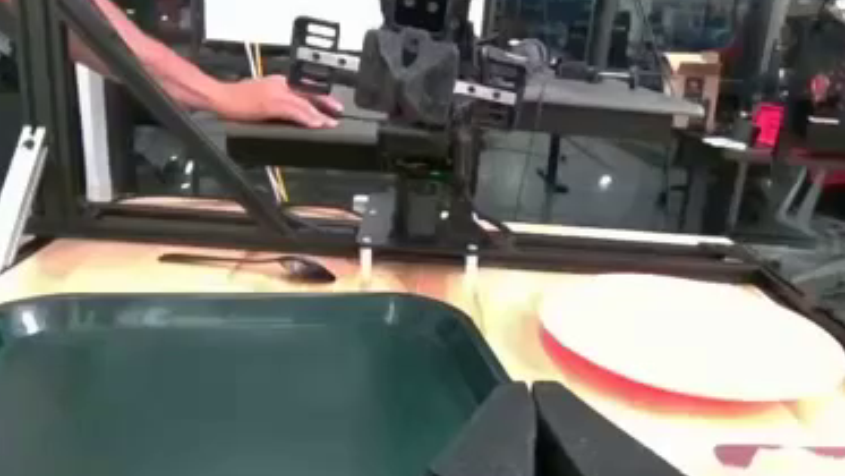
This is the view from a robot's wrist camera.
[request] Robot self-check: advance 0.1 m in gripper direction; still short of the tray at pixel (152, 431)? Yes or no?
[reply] Yes.
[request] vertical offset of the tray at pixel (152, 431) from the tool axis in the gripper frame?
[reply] Down 0.174 m.
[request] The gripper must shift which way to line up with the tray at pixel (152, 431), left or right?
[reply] left
